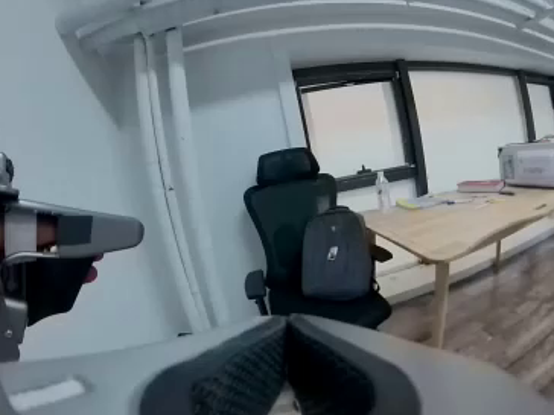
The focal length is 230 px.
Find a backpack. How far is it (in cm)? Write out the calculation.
Pixel: (338, 265)
Endpoints: (337, 207), (337, 300)
Size in the image = 300 - 207 = 93 px
Actual size ≈ 45.0 cm
Distance = focal length × actual size / size in the image = 230 × 45.0 / 93 = 111.3 cm
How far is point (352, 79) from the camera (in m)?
1.592
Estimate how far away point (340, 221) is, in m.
1.128
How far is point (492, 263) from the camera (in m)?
1.567
